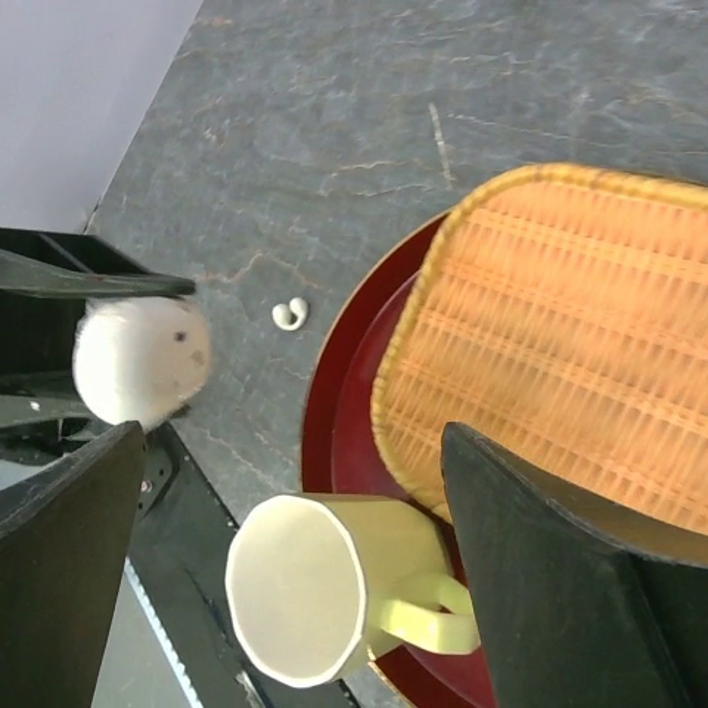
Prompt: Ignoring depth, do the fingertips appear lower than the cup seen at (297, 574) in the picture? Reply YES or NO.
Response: NO

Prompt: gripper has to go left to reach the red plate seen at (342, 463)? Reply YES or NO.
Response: NO

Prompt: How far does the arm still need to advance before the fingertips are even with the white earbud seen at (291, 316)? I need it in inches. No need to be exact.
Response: 9 inches

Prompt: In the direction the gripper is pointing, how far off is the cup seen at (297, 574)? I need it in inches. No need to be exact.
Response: 1 inch

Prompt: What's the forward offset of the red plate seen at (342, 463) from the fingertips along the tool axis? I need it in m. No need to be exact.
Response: 0.11 meters

